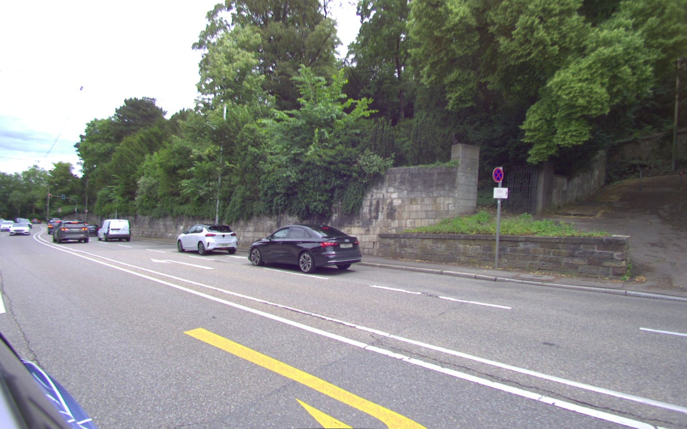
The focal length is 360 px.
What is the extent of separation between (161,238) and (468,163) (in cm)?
2746

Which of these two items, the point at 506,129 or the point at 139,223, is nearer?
the point at 506,129

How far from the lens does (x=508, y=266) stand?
414 inches

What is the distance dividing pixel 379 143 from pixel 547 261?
742 centimetres

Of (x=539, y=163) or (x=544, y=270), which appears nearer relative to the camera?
(x=544, y=270)

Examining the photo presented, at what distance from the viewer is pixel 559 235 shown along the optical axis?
9822 millimetres

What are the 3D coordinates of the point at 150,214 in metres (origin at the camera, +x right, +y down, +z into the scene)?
(-17.56, 0.14, 33.36)

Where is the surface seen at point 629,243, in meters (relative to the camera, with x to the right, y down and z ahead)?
(7.16, 0.71, 8.76)

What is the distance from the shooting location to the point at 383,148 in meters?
14.5

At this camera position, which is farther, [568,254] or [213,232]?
[213,232]

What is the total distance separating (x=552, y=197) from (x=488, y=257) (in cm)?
717

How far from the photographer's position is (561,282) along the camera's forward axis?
8540mm

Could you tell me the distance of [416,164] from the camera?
45.7ft

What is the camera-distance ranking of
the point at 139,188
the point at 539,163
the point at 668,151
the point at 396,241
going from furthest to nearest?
the point at 139,188
the point at 668,151
the point at 539,163
the point at 396,241

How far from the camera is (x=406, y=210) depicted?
44.6 feet

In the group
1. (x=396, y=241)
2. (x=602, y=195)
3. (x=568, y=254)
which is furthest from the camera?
(x=602, y=195)

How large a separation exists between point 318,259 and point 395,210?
16.0 ft

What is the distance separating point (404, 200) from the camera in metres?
13.6

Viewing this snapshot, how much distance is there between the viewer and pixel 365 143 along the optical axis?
592 inches

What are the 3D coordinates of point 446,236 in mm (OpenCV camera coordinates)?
(3608, 744, 11914)

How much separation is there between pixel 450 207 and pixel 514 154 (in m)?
4.97

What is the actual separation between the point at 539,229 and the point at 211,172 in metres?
20.2

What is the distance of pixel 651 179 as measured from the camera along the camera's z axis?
2101 centimetres
